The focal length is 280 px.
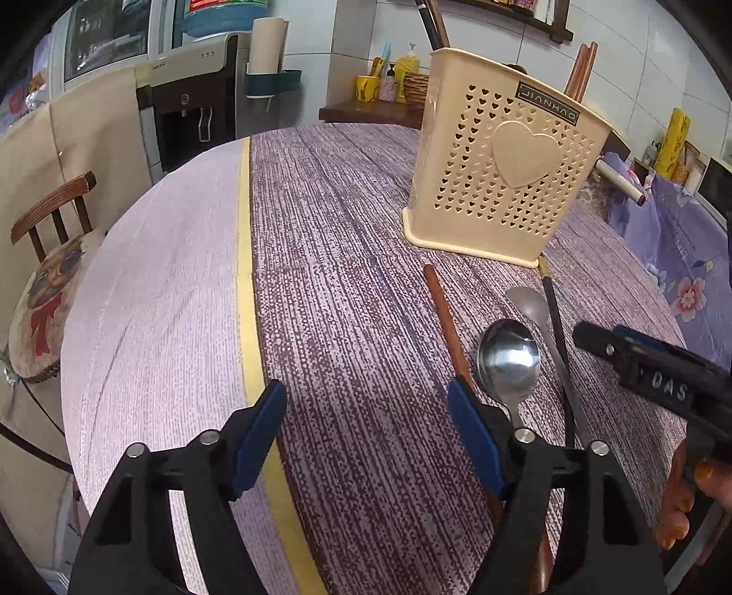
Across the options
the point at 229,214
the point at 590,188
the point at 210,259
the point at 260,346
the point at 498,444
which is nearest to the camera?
the point at 498,444

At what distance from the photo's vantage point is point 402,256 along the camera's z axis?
206 millimetres

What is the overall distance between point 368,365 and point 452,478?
0.236 ft

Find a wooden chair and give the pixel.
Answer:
(50, 214)

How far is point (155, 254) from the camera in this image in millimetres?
177

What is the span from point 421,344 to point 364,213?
0.139 metres

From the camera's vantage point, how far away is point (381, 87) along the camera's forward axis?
801 millimetres

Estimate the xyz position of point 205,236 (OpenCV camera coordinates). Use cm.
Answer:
(-13.2, -5.7, 19.7)

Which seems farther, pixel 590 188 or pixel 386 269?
pixel 590 188

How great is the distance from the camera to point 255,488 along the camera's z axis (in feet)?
0.311

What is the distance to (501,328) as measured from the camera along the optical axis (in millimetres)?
145

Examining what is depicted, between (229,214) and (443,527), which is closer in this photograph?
(443,527)

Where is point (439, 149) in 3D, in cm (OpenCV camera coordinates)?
(4.8, -10.4, 15.9)

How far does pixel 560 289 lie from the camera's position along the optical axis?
21.4 cm

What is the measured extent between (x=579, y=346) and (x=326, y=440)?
0.161 meters

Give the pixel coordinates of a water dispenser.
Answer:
(192, 105)

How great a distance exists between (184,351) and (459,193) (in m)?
0.207

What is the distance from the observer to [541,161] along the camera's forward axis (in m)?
0.150

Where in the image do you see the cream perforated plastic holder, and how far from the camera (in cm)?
(498, 169), 16.2 cm

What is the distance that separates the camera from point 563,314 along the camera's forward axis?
0.631 feet
